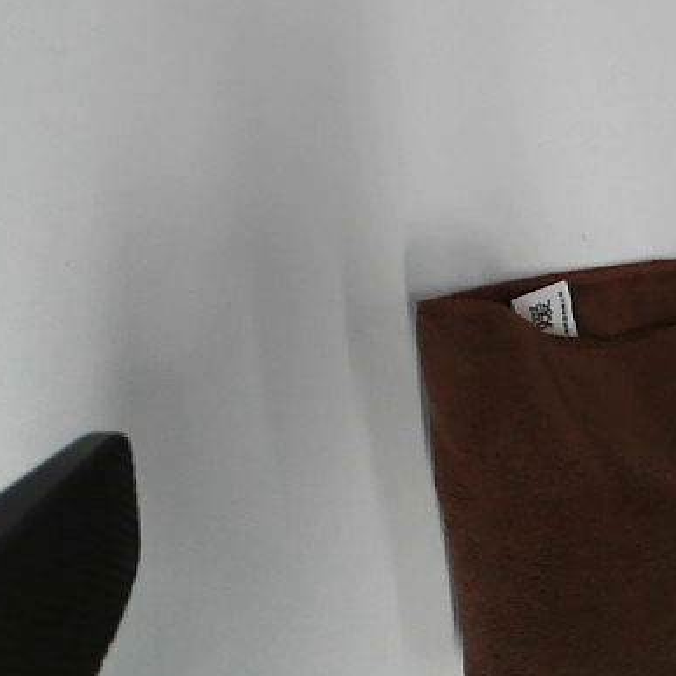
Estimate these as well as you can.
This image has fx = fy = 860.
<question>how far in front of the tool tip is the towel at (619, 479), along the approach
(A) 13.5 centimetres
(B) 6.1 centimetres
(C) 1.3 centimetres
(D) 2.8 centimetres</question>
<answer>A</answer>
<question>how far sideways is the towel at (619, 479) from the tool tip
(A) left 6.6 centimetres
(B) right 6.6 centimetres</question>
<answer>B</answer>
